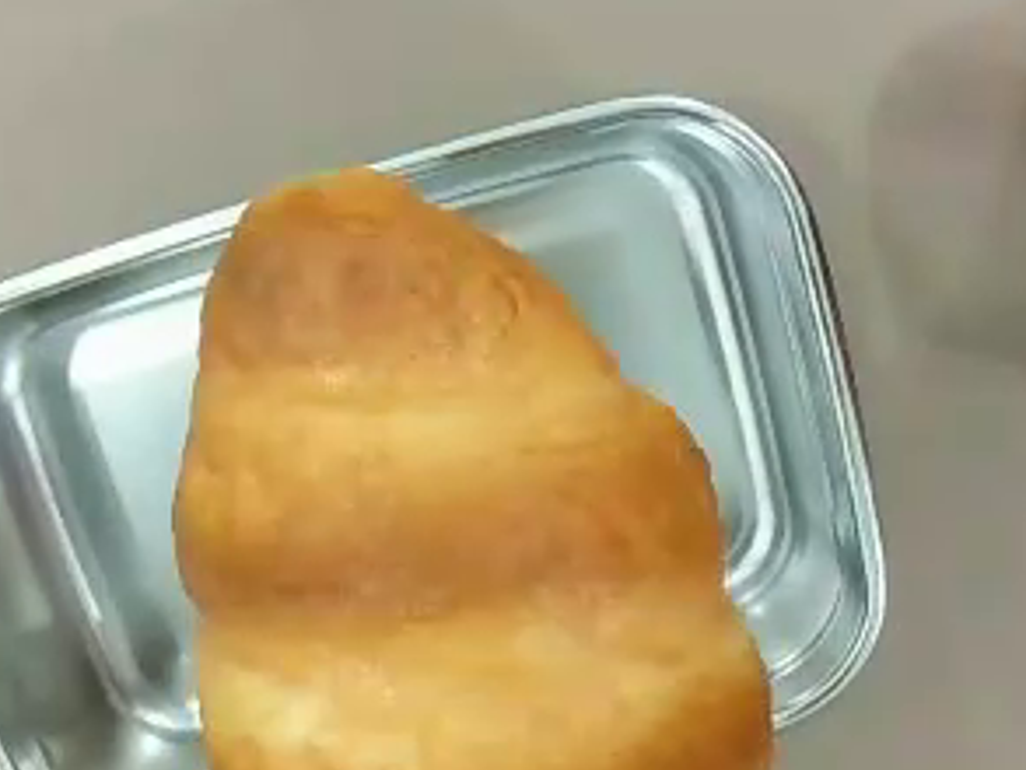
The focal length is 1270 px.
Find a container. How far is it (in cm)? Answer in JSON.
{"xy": [29, 407], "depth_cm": 27.3}
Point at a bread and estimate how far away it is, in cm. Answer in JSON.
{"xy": [488, 712], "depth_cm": 9.1}
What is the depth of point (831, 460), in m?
0.239
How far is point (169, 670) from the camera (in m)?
0.288
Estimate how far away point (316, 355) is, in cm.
9.7
